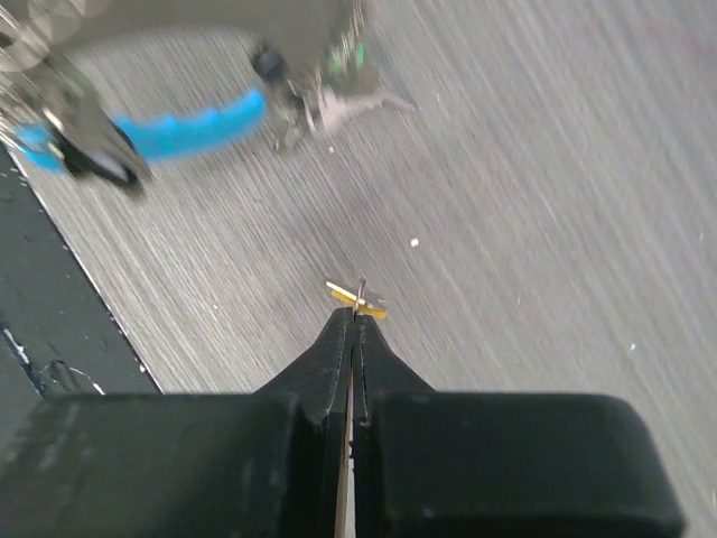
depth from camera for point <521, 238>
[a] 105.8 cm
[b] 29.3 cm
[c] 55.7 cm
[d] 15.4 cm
b

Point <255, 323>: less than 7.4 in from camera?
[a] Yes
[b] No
b

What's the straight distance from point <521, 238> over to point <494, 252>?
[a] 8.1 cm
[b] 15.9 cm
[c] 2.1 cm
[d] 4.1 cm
c

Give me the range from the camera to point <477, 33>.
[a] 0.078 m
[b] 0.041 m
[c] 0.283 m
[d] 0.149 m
c

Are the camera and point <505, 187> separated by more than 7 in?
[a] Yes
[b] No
a

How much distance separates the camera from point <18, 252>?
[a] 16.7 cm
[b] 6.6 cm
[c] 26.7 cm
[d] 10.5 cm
c

